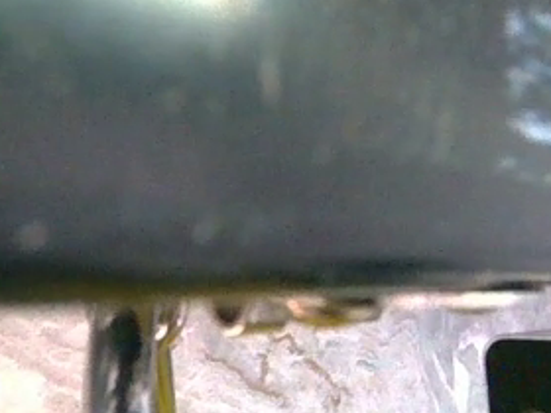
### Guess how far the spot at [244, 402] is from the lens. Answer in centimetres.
20.9 cm

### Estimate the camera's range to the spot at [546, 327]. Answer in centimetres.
52.7 cm

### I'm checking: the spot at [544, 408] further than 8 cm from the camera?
yes

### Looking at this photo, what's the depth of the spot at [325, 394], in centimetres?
25.2 cm

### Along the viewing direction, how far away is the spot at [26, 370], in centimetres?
14.1 cm

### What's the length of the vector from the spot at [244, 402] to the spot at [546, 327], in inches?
14.4 in

